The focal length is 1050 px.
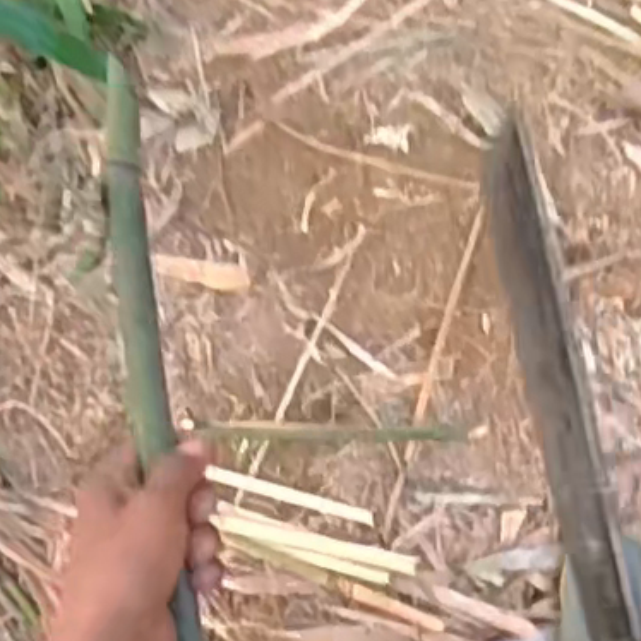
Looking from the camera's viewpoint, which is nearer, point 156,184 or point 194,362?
point 194,362

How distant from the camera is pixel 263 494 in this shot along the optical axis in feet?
3.884

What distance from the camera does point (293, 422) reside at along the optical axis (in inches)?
47.58

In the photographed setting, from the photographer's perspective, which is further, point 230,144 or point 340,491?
point 230,144

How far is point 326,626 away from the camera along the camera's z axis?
1079 millimetres

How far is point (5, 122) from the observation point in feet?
4.779

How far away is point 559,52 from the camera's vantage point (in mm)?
1372

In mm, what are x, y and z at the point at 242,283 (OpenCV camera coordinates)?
(-94, -42, 1285)

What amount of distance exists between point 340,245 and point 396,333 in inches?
4.97

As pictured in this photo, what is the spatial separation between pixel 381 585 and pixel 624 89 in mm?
679

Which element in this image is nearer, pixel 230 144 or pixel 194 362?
pixel 194 362

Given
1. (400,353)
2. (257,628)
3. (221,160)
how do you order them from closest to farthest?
(257,628), (400,353), (221,160)

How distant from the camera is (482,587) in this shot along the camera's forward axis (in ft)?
3.712

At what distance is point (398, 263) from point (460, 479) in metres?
0.263

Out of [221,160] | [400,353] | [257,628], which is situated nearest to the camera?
[257,628]

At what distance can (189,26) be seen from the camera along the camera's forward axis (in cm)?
154.5

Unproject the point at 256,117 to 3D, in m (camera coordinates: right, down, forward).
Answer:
(-0.082, -0.257, 1.394)

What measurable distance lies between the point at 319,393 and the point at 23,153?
1.791 ft

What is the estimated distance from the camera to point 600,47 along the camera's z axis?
1371 millimetres

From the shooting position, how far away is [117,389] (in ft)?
4.083

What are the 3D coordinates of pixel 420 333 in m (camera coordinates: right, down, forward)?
(0.117, 0.017, 1.233)

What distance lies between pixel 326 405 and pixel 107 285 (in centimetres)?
32.0

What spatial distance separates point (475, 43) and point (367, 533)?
25.55 inches
